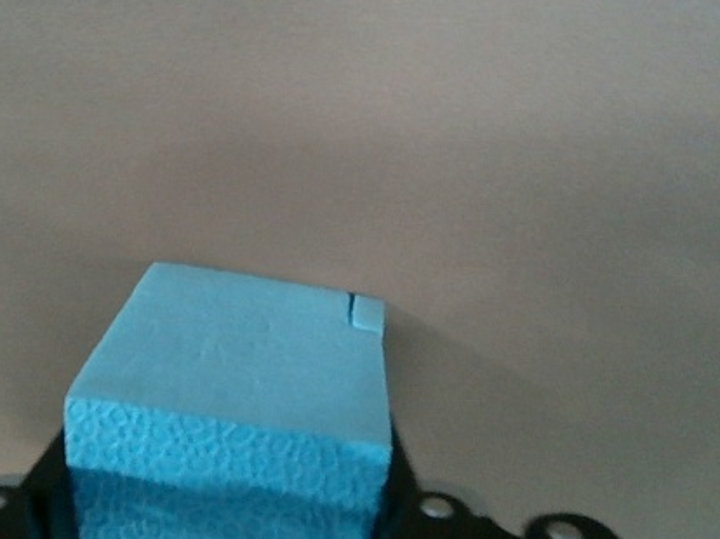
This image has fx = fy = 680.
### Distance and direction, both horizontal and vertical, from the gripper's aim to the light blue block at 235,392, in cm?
The move is 0.3 centimetres to the right and 3.2 centimetres up.

